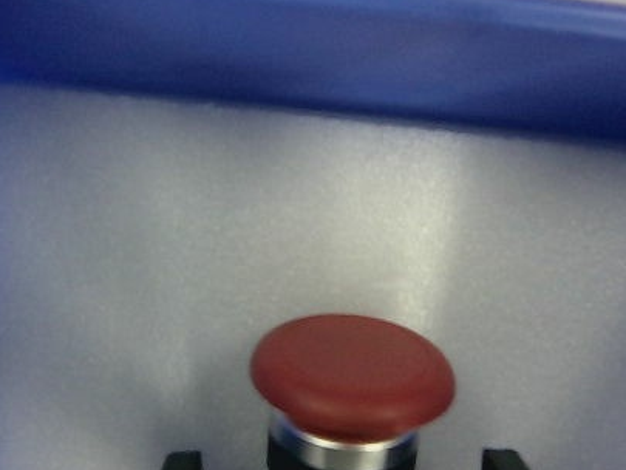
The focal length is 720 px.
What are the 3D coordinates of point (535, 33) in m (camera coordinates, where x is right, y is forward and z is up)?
(0.036, 0.118, 0.033)

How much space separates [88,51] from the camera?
13.2 cm

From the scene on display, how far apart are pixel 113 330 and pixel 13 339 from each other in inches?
0.85

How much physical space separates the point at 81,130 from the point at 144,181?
1.6 centimetres

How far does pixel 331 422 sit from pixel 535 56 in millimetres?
73

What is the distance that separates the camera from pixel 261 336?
6.29 inches

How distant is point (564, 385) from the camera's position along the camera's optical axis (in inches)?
6.60

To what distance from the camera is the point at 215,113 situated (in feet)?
0.487

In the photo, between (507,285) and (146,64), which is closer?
(146,64)

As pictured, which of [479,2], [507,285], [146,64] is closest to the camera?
[479,2]

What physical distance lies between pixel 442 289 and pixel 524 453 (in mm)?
46

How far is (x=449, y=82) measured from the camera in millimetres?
138

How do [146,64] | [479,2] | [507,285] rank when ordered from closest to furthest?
[479,2], [146,64], [507,285]

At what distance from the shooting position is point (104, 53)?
0.132m

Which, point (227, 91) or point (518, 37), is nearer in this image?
point (518, 37)

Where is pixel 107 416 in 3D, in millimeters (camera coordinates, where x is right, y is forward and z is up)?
(-46, 161, -41)

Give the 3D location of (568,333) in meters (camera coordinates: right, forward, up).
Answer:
(0.058, 0.165, -0.022)

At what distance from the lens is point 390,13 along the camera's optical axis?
11.3 cm

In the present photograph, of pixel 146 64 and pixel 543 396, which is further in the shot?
pixel 543 396

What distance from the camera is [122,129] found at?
0.483 feet

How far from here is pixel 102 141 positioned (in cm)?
14.7

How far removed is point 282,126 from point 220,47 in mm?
26
